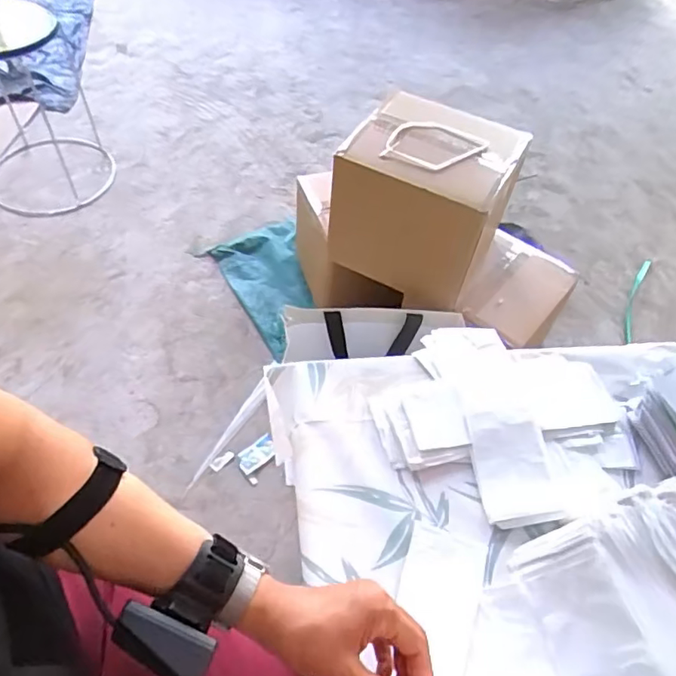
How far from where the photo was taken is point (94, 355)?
4.320ft

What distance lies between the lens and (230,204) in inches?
64.01

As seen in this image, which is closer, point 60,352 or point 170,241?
point 60,352

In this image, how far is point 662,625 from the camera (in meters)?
0.49

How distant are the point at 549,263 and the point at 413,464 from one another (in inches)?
29.46

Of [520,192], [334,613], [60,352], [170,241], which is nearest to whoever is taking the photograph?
[334,613]

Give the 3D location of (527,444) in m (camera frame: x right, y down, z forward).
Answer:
(0.213, 0.119, 0.612)

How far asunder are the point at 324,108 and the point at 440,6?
0.77 metres

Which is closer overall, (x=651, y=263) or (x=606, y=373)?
(x=606, y=373)

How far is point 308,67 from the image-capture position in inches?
79.82

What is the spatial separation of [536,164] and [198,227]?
1.08 meters

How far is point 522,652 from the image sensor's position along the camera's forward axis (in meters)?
0.49

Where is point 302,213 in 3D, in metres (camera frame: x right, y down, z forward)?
(-0.084, -0.298, 1.303)

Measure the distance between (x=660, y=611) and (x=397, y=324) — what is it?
660 millimetres

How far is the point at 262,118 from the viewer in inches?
73.10

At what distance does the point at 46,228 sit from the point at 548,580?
5.086 feet

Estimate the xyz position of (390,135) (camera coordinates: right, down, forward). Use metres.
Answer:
(0.092, -0.354, 0.954)

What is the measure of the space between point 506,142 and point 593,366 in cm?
46.1

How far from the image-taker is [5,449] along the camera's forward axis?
0.34 meters

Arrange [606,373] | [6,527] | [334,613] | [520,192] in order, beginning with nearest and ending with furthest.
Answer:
[6,527] < [334,613] < [606,373] < [520,192]

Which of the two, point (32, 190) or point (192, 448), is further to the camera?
point (32, 190)

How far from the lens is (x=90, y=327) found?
4.423 ft

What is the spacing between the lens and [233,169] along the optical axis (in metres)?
1.69
